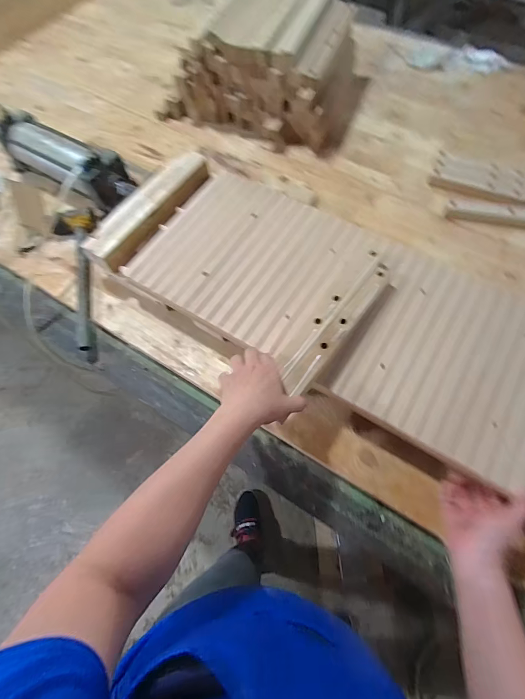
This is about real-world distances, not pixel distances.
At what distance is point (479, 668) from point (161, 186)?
85.3 centimetres

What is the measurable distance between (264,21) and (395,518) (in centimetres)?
103.5

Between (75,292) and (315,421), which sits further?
(75,292)

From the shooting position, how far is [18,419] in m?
1.48

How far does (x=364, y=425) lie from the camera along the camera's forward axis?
585 mm

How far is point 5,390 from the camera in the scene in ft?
5.04

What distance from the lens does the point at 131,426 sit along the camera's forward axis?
4.814 ft

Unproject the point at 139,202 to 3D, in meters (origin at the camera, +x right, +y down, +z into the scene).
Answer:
(-0.240, -0.290, 0.712)

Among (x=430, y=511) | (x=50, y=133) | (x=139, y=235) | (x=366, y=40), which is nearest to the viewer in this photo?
(x=430, y=511)

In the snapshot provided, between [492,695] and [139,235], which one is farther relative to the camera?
[139,235]

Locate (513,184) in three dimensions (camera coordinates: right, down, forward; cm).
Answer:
(53.7, -35.3, 73.8)

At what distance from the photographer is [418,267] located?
2.049ft

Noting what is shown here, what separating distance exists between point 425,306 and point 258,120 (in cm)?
62.3

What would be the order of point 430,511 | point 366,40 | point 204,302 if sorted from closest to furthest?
point 430,511
point 204,302
point 366,40

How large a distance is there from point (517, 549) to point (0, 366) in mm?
1822

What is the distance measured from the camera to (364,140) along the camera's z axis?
0.86 m

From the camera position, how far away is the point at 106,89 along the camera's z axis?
3.382 ft

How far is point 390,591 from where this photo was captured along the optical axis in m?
1.10

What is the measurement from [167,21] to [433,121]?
3.139ft

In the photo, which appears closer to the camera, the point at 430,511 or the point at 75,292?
the point at 430,511

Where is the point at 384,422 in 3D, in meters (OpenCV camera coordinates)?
(0.180, 0.107, 0.522)

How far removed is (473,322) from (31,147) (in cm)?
95.9

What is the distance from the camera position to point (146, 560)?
32.1 centimetres
